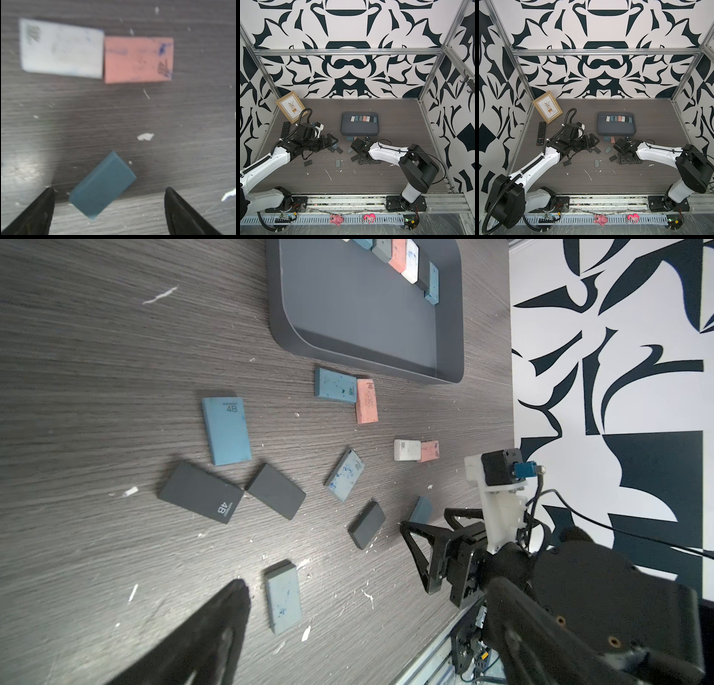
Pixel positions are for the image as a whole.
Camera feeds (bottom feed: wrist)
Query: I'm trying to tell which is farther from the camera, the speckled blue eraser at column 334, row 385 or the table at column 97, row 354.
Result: The speckled blue eraser
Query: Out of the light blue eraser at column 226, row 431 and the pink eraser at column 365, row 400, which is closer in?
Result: The light blue eraser
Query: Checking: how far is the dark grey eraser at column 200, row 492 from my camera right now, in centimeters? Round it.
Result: 17 cm
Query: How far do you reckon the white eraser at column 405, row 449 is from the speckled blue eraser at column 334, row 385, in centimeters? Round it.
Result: 13 cm
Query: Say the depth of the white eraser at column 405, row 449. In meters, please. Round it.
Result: 0.32 m
